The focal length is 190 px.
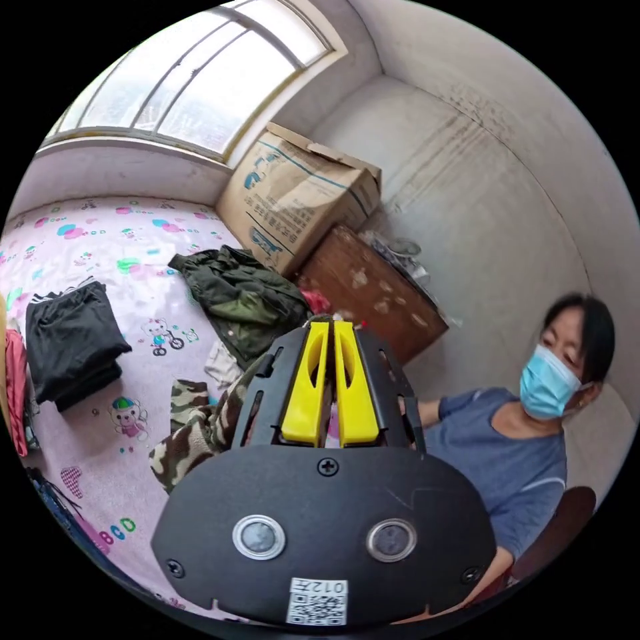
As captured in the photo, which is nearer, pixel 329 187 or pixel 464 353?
pixel 329 187

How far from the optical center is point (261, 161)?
1.16 meters

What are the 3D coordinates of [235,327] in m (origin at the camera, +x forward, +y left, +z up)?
(0.764, 0.370, -0.007)

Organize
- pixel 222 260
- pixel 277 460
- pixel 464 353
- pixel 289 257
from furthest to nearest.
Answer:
1. pixel 464 353
2. pixel 289 257
3. pixel 222 260
4. pixel 277 460

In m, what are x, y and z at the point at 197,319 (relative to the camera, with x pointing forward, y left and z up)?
(0.702, 0.528, 0.024)

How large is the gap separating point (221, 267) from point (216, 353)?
1.705 feet

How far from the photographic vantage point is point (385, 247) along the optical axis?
111.1 cm

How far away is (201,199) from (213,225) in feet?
1.44

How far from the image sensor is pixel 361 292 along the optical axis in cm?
122.5

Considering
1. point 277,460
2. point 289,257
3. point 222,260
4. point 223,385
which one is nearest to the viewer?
point 277,460

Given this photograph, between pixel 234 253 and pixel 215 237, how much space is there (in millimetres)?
336

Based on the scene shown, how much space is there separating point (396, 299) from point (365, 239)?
444mm

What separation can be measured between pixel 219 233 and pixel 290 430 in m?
1.68

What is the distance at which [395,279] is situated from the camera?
3.657 ft

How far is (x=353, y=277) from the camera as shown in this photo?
1.22 metres

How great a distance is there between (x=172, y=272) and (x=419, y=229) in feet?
6.29

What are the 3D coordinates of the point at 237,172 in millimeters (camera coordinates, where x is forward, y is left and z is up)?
(1310, 786, 1433)

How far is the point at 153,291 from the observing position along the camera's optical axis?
61.3 centimetres

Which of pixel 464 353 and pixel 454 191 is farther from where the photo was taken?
pixel 464 353

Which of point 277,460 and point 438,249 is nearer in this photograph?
point 277,460

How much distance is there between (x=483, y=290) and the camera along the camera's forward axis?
4.548 feet

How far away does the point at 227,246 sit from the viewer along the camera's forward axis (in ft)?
3.48

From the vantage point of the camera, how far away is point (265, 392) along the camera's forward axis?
0.08 meters
